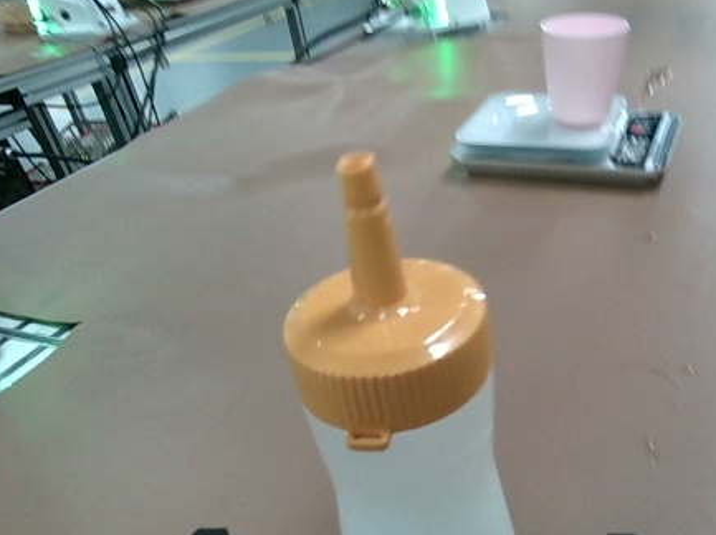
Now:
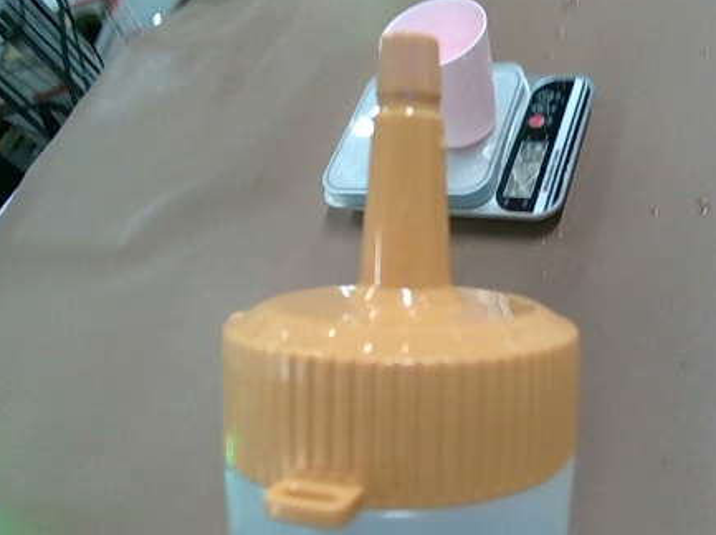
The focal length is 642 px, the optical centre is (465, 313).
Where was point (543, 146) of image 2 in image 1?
[644, 140]
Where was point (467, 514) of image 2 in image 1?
moved
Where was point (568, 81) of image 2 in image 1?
[657, 115]
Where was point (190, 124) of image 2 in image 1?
[307, 124]
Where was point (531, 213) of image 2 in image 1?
[642, 171]
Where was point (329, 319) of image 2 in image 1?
moved
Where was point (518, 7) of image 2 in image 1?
hidden
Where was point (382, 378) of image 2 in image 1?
moved
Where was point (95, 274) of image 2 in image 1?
[204, 195]
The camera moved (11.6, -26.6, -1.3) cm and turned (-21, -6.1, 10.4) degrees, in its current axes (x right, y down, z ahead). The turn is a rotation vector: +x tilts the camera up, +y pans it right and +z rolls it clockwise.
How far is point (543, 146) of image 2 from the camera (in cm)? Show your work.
Match in image 1: (644, 140)
Lens distortion: small
Without the rotation = (644, 140) rotated by (21, 6.1, -10.4) degrees = (699, -216)
Disparity in y = -216 - 146 = -362 px
Pixels from centre = -216 - 313 = -529 px
Depth = (focal length × move down - pixels from centre × move ahead) / disparity = (642 × (-26.6) - (-529) × (-1.3)) / (-362) = (-17077.2 - 687.7) / (-362) = -17764.9 / (-362) = 49.1 cm
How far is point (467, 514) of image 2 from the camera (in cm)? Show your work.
Match in image 1: it moved, so can't triangulate
Estimated depth ≈ 7.5 cm
